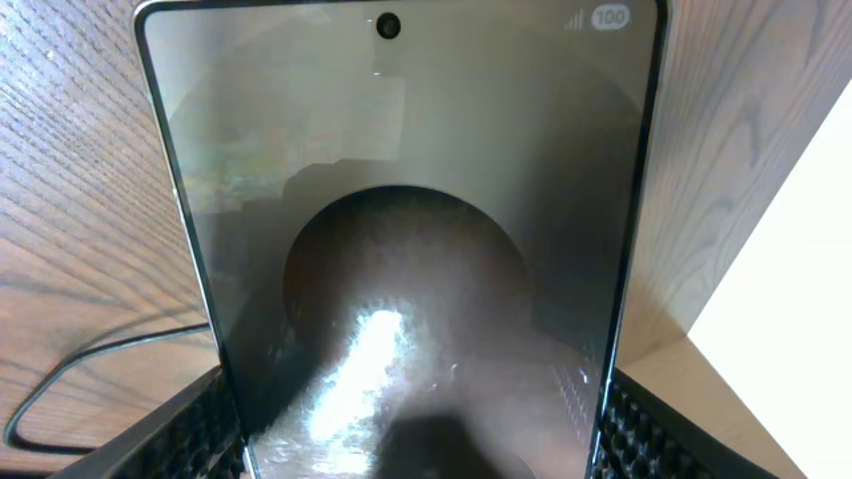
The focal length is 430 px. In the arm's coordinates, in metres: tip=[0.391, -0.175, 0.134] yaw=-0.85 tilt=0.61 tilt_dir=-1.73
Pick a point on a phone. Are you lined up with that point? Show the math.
Phone: pixel (406, 137)
Going straight down, the gripper lands at: (424, 392)
Error right in the picture ≈ 0.007 m (as if seen from straight overhead; perspective puts the point's pixel left of the landing spot)
Error up in the picture ≈ 0.050 m
Picture right, in the arm's axes = (cos(yaw), sin(yaw)) = (cos(-0.85), sin(-0.85)) = (0.660, -0.751)
Picture up, in the arm's axes = (-sin(yaw), cos(yaw)) = (0.751, 0.660)
Move = error right × picture right + error up × picture up = 0.007 × (0.660, -0.751) + 0.050 × (0.751, 0.660) = (0.042, 0.028) m
Goal = tip + move = (0.391, -0.175) + (0.042, 0.028) = (0.433, -0.147) m
Length of the move = √(0.042² + 0.028²) = 0.050 m
Lined up (within 0.02 m)? 0.050 ≥ 0.02, so no
